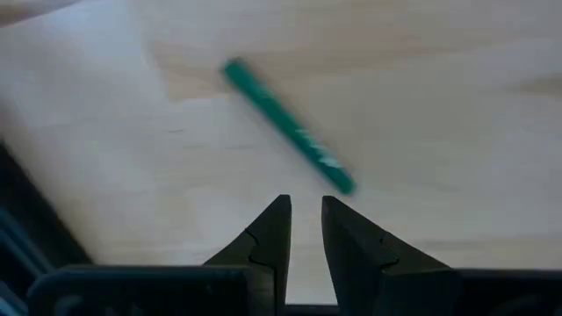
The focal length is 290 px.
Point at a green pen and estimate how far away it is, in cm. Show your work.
Position in the image: (288, 125)
Edge pixels: (226, 62), (354, 190)
Span in the image = √((354 - 226)² + (190 - 62)²) = 181 px
Actual span ≈ 7.8 cm
Depth = focal length × actual span / span in the image = 290 × 7.8 / 181 = 12.5 cm
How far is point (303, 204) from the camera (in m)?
0.142
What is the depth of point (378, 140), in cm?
11.8
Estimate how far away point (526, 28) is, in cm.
8.9
